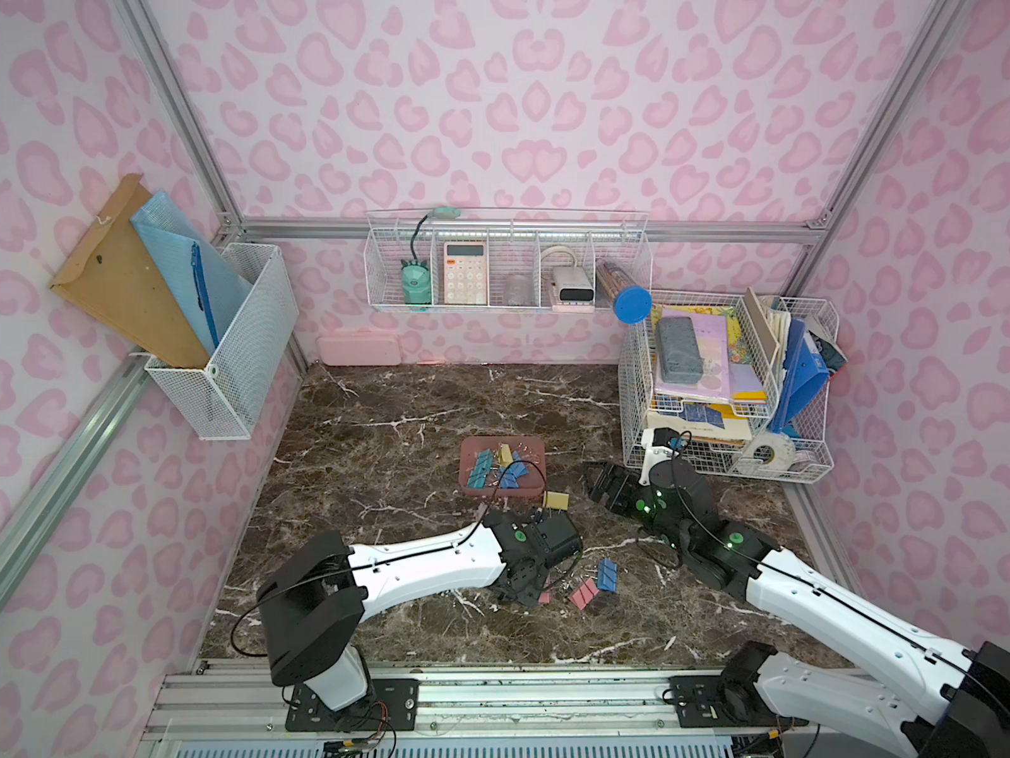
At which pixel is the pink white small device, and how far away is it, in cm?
(572, 287), 89.9 cm
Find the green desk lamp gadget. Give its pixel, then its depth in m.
(416, 273), 0.920 m
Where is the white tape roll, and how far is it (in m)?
(771, 452), 0.983 m
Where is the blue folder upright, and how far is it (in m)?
(806, 369), 0.922 m
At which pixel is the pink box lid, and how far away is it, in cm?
(343, 346), 119.7 cm
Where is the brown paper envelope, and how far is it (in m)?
(113, 272), 0.679 m
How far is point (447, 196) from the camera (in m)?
0.939
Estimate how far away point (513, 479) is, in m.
1.004
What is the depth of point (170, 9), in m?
0.710
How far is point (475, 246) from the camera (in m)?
0.966
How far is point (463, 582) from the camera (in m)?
0.533
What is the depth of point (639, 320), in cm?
86.2
